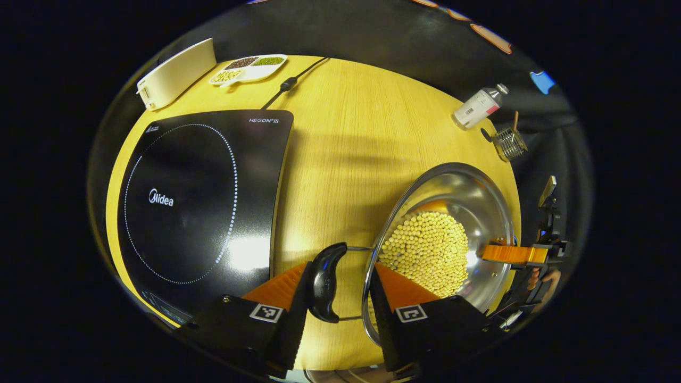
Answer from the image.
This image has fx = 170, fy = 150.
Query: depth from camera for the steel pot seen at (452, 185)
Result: 18 centimetres
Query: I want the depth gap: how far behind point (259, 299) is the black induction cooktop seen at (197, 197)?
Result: 4 centimetres
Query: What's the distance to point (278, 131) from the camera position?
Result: 16 centimetres
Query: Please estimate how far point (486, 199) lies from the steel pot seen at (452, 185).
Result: 7 centimetres
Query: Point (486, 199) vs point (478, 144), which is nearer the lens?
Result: point (486, 199)
